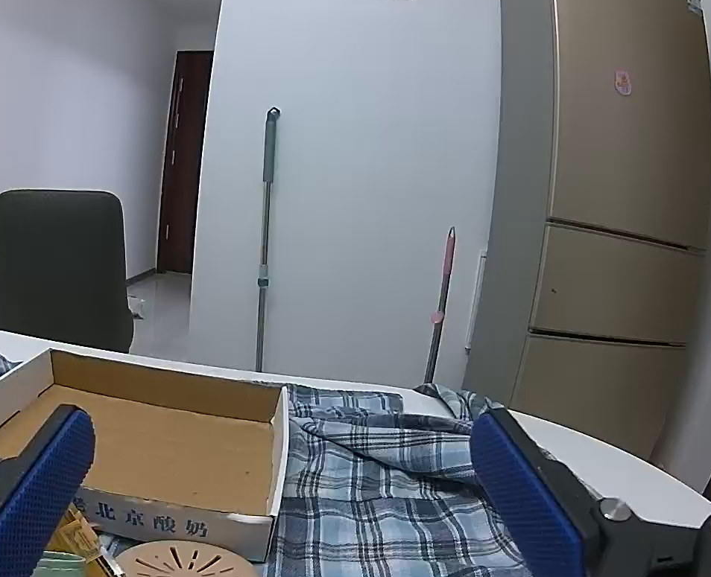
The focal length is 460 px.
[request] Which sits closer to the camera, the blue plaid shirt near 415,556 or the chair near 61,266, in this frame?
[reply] the blue plaid shirt
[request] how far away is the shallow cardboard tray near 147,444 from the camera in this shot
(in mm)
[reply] I'd estimate 330 mm.
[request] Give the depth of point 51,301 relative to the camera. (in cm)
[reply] I'd estimate 99.0 cm.
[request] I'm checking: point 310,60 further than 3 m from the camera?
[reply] no
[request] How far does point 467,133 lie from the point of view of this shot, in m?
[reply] Roughly 1.397 m.
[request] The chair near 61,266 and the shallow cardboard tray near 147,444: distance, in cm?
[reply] Around 87.6 cm, point to point.
